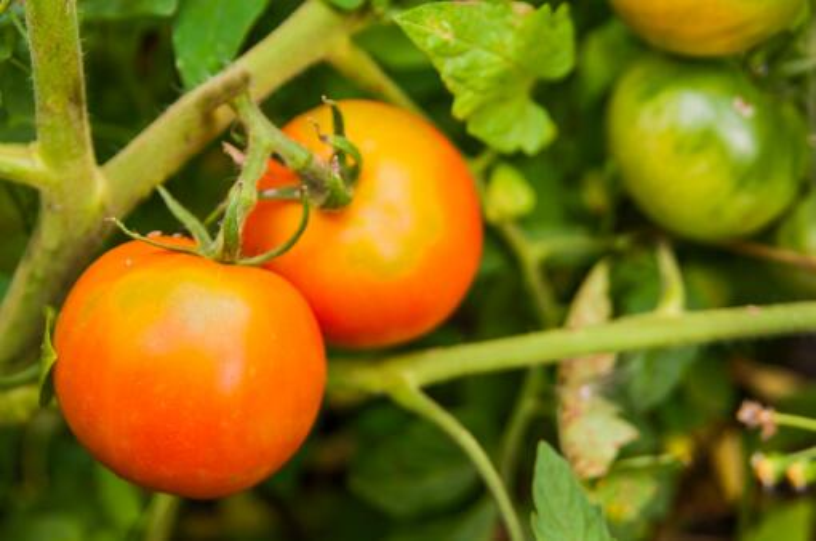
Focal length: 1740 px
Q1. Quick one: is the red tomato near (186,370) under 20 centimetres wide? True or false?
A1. true

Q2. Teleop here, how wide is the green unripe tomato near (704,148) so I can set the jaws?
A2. About 6.3 centimetres across.

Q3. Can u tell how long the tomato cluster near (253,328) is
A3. Somewhere around 11.9 centimetres.

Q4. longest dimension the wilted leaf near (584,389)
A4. It comes to about 6.4 centimetres.

